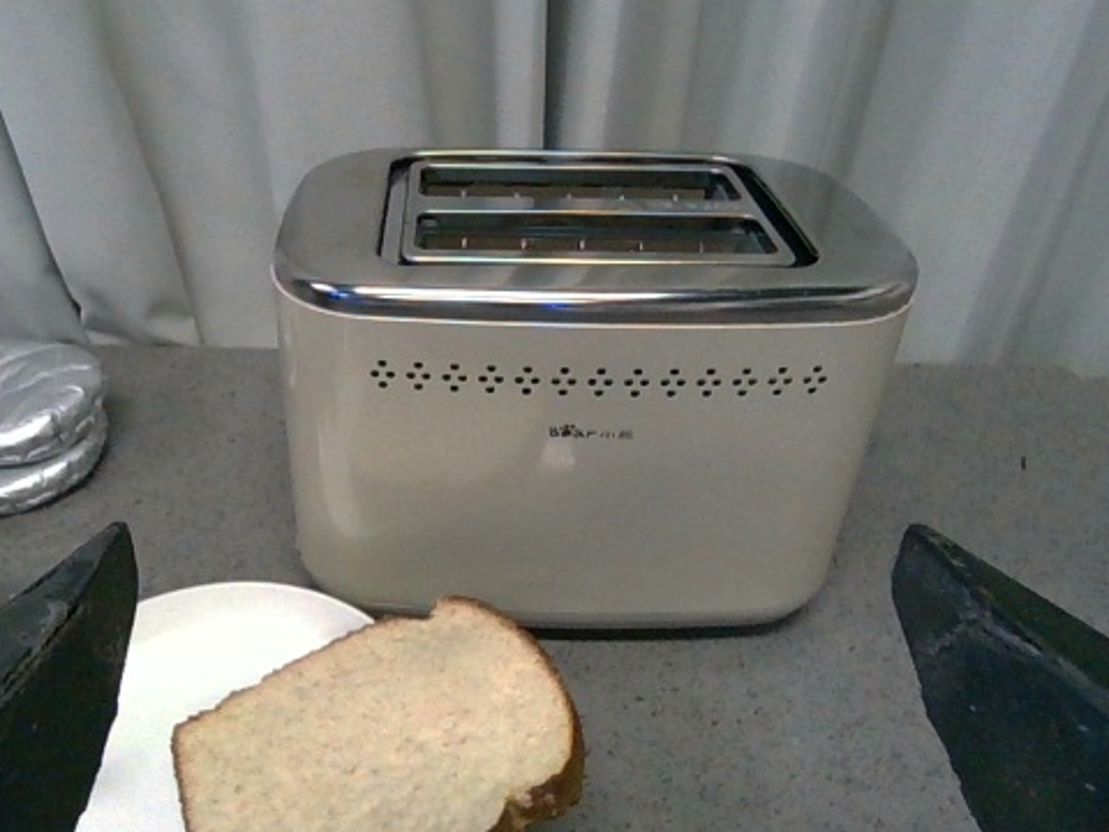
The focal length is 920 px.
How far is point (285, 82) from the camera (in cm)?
52.8
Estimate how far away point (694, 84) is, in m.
0.601
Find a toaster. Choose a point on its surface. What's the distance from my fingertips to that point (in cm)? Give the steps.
Where the fingertips would meet: at (493, 548), depth ≈ 10.0 cm
Toaster: at (588, 377), depth ≈ 34.3 cm
Ahead = object depth − fingertip depth = 34.3 − 10.0 = 24.3 cm
Right of the fingertips ≈ 5.4 cm
Down from the fingertips ≈ -0.9 cm
Total distance = √(ahead² + right² + down²) = √(24.3² + 5.4² + (-0.9)²) = 24.9 cm
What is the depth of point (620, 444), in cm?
35.9
